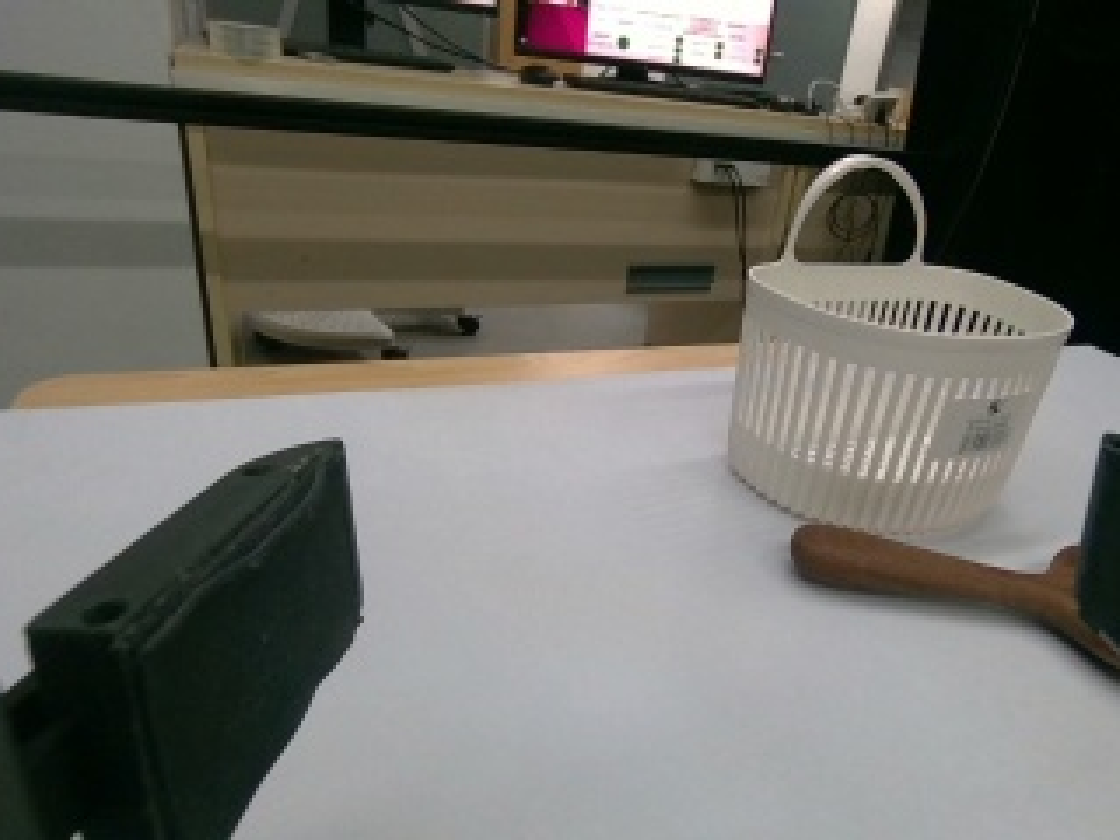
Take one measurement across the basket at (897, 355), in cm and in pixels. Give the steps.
Real span ≈ 13.9 cm
Edge pixels: (747, 296), (1030, 417)
Span in the image = √((1030 − 747)² + (417 − 296)²) = 308 px
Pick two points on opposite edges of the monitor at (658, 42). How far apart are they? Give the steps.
Real span ≈ 59.0 cm
Edge pixels: (516, 42), (768, 42)
Span in the image = 768 − 516 = 252 px
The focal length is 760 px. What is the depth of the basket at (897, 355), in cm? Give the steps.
Depth = focal length × real span / span in the image = 760 × 13.9 / 308 = 34.3 cm
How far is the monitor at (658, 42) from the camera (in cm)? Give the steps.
Depth = focal length × real span / span in the image = 760 × 59.0 / 252 = 177.9 cm
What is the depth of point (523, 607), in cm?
28.0
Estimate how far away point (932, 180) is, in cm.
139.7
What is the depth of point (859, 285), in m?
0.421
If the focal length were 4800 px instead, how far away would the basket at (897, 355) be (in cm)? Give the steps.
Depth = focal length × real span / span in the image = 4800 × 13.9 / 308 = 216.6 cm
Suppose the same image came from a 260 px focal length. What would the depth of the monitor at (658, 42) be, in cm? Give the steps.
Depth = focal length × real span / span in the image = 260 × 59.0 / 252 = 60.9 cm
